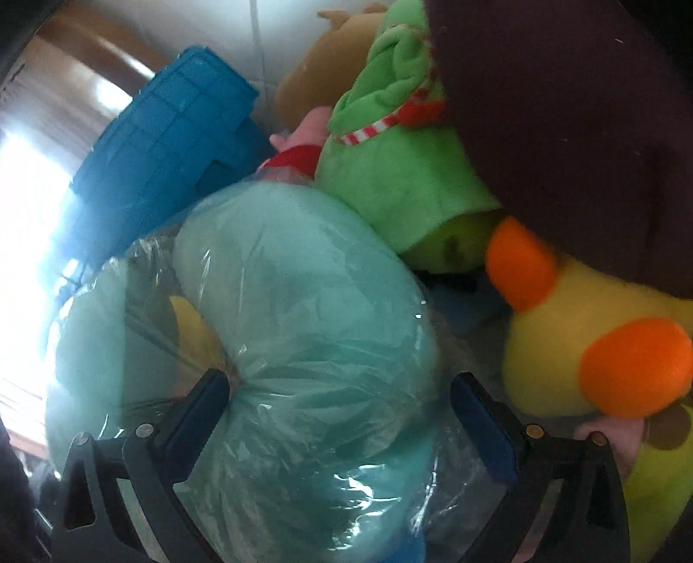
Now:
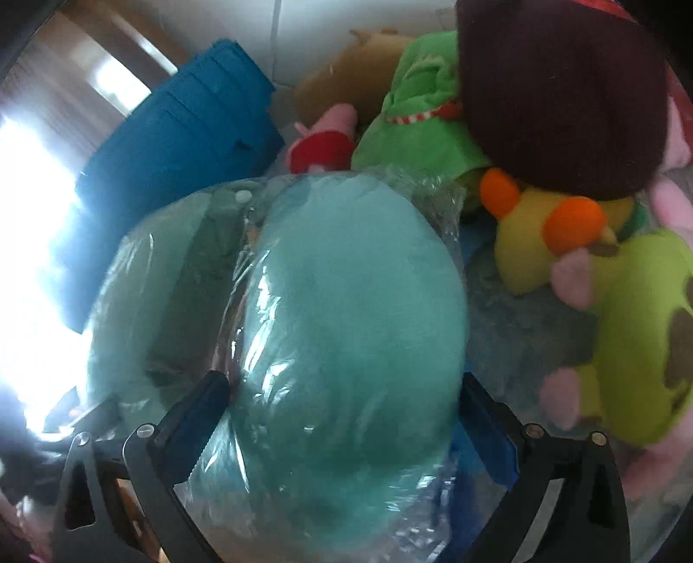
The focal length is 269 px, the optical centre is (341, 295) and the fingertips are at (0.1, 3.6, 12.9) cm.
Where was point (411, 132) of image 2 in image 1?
[360, 158]
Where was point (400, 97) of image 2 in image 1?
[352, 98]
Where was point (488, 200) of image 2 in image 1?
[501, 275]
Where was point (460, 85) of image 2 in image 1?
[431, 62]
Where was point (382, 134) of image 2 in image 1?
[331, 163]
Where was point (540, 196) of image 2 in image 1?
[590, 288]
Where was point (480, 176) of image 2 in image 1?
[488, 234]
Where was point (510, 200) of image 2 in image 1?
[538, 285]
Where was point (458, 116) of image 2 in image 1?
[433, 118]
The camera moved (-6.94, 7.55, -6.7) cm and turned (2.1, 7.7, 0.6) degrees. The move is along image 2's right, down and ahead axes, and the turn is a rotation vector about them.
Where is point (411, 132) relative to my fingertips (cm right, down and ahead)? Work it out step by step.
Same point in image 1: (360, 158)
Lens distortion: too large to triangulate
Estimated depth ≈ 19.9 cm
Right of the camera ≈ 6.1 cm
Down from the camera ≈ -14.3 cm
From the fingertips = (right, down, depth) − fingertips = (6.1, -14.3, 19.9) − (0.1, 3.6, 12.9) = (6.0, -17.9, 7.0) cm
Between the fingers? no
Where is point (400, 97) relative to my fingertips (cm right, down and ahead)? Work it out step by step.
Same point in image 1: (352, 98)
Lens distortion: too large to triangulate
Estimated depth ≈ 20.2 cm
Right of the camera ≈ 5.7 cm
Down from the camera ≈ -19.0 cm
From the fingertips = (right, down, depth) − fingertips = (5.7, -19.0, 20.2) − (0.1, 3.6, 12.9) = (5.6, -22.6, 7.3) cm
Between the fingers? no
